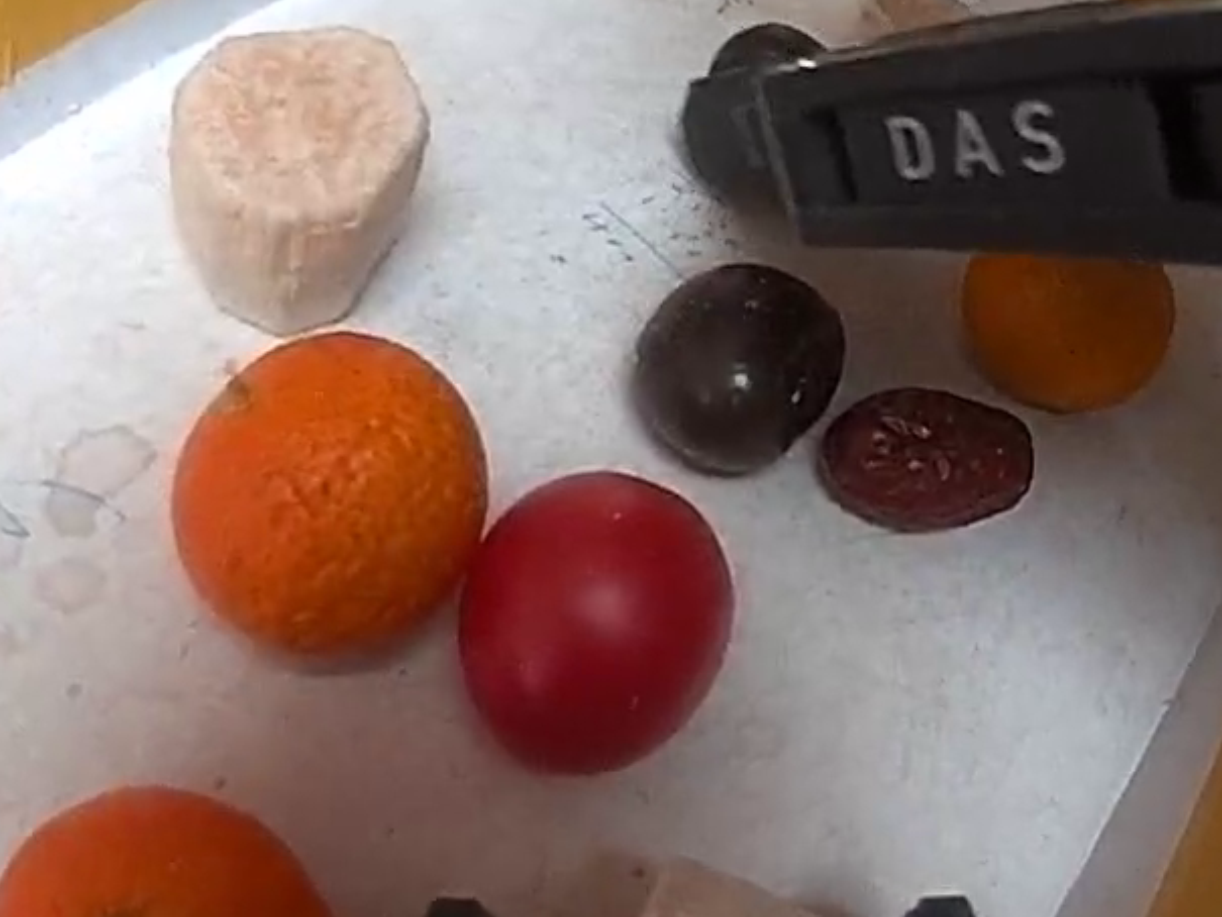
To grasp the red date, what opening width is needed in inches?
A grasp on the red date requires a jaw opening of about 0.7 inches.
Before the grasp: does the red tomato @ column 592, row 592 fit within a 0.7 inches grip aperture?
no
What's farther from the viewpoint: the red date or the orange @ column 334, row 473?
In this photo, of the red date and the orange @ column 334, row 473, the more distant one is the red date.
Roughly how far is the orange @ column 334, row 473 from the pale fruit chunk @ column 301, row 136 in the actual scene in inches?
Straight-line distance, the orange @ column 334, row 473 to the pale fruit chunk @ column 301, row 136: 1.8 inches.
